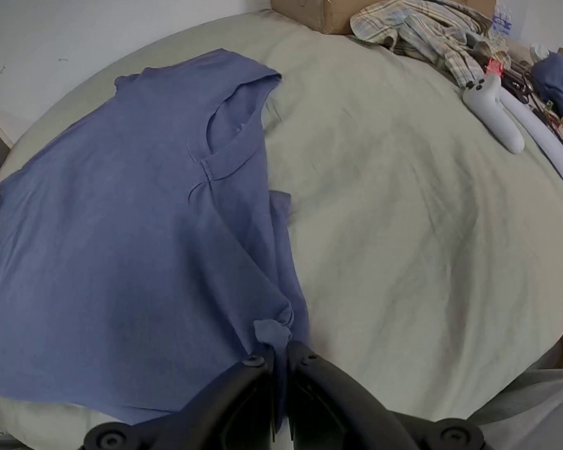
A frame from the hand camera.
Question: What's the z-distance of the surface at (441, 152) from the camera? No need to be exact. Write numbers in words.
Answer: one hundred seventy-one millimetres

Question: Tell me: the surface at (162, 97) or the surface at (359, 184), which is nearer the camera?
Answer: the surface at (359, 184)

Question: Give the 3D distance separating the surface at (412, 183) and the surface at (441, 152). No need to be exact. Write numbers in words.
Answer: fifty-seven millimetres

